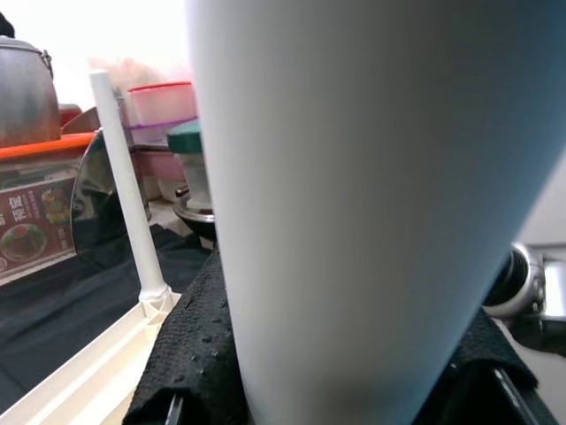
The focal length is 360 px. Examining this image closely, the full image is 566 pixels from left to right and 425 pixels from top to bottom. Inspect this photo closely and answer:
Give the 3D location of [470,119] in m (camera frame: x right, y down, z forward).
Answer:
(0.022, -0.011, 0.043)

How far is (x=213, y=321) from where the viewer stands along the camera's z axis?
0.064 metres

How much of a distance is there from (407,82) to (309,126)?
0.013 metres

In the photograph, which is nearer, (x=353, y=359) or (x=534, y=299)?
(x=353, y=359)

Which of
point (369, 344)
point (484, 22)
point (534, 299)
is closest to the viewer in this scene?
point (484, 22)

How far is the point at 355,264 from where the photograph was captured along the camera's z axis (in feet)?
0.174

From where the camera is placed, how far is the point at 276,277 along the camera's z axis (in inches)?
2.29

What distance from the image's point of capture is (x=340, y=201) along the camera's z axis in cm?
5.0

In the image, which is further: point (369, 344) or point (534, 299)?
point (534, 299)

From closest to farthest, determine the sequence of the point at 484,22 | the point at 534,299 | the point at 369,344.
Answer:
the point at 484,22 → the point at 369,344 → the point at 534,299

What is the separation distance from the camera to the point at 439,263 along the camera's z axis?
2.10 inches

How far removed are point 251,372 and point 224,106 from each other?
0.045m

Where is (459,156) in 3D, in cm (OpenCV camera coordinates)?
(2.2, -0.7, 4.6)

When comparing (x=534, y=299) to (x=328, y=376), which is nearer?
(x=328, y=376)

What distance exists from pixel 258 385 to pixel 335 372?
14mm

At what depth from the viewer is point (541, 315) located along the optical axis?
30.7cm

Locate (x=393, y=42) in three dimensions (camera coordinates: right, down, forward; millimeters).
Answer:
(12, -19, 40)

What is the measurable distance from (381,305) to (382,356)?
11 millimetres

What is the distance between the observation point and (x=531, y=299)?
1.016 feet

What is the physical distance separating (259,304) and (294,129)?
0.031 metres

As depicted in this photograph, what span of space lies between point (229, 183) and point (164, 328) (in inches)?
1.14

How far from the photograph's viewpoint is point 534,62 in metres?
0.041

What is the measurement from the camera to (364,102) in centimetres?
4.3
